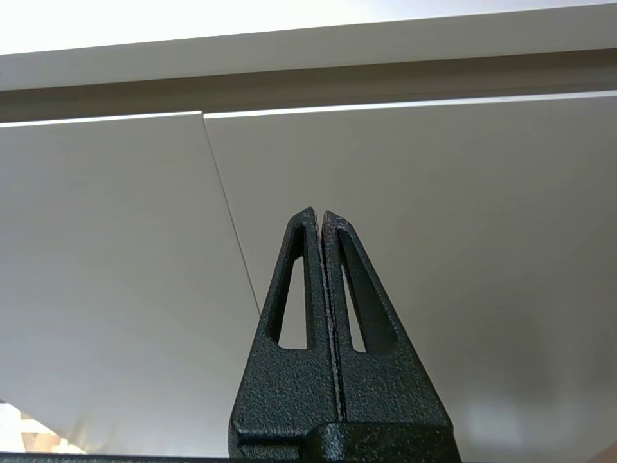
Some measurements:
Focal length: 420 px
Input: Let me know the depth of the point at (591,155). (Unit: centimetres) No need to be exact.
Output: Roughly 29 centimetres.
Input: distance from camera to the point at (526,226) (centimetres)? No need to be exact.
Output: It's roughly 34 centimetres from the lens.
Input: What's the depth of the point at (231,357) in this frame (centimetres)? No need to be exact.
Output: Roughly 54 centimetres.
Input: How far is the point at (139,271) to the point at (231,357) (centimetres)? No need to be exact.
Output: Close to 19 centimetres.
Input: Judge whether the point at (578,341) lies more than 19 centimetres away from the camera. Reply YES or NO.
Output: YES
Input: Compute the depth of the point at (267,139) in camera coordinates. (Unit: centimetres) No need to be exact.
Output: It's 29 centimetres away.
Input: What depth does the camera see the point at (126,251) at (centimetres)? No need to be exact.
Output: Its depth is about 39 centimetres.
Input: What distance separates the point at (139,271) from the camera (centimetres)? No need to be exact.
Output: Estimated at 41 centimetres.
